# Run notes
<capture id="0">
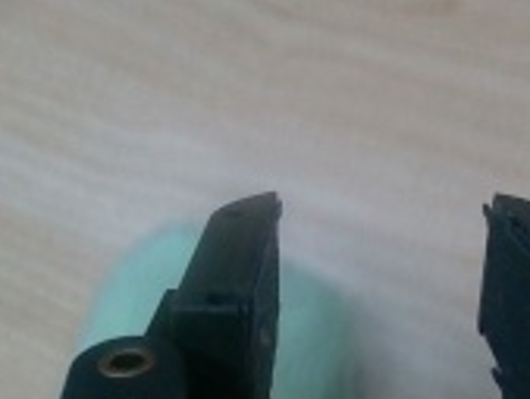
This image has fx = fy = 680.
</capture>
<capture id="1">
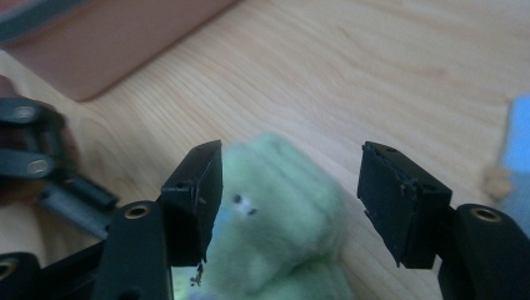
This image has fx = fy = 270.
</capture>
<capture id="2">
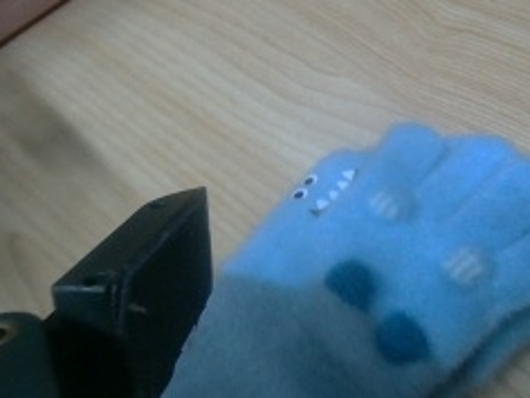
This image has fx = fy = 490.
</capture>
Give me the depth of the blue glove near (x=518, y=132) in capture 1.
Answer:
15.2 cm
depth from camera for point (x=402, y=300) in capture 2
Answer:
12.0 cm
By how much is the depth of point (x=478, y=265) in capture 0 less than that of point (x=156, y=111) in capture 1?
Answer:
5.2 cm
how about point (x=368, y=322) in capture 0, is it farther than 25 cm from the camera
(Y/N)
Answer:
N
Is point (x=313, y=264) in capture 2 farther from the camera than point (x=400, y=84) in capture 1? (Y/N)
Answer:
N
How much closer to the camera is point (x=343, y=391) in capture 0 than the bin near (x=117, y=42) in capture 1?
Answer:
9.4 cm
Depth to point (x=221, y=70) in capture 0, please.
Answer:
23.8 cm
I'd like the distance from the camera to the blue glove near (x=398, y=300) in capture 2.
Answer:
12.0 cm
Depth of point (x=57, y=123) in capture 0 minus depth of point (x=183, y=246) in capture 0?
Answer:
6.4 cm
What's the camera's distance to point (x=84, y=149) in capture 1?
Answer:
22.8 cm
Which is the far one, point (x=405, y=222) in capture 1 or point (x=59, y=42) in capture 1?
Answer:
point (x=59, y=42) in capture 1
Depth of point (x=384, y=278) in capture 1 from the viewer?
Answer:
13.4 cm
